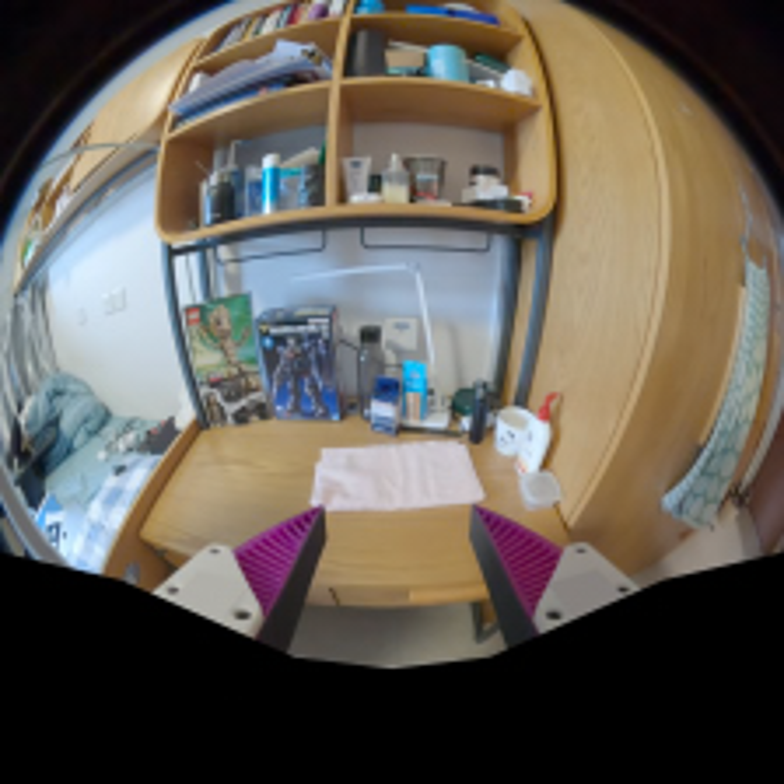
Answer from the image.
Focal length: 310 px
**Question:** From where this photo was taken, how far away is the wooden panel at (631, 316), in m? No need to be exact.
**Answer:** 0.33 meters

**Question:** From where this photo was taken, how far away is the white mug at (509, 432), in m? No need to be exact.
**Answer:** 0.67 meters

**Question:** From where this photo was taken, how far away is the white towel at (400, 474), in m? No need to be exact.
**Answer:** 0.66 meters

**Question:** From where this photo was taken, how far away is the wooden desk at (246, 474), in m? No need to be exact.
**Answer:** 0.65 meters

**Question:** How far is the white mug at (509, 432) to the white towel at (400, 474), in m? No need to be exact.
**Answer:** 0.27 meters

